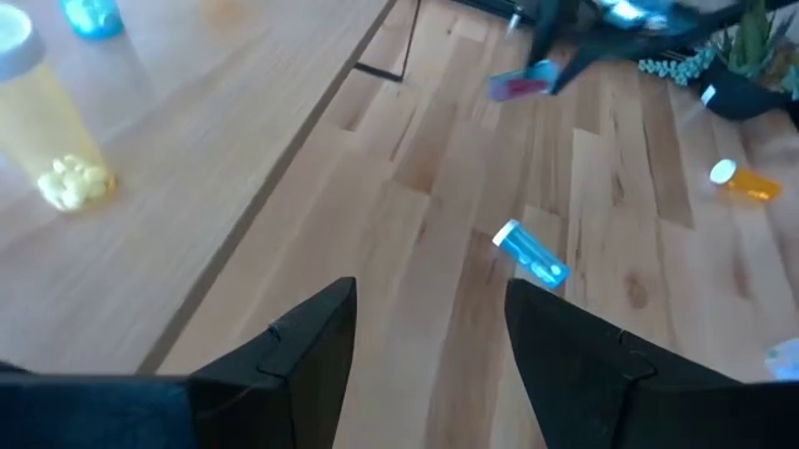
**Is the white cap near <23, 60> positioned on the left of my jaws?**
Yes.

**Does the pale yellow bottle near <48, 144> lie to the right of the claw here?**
No.

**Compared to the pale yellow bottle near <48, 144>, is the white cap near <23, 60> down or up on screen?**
Up.

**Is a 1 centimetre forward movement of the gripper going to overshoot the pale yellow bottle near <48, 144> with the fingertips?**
No.

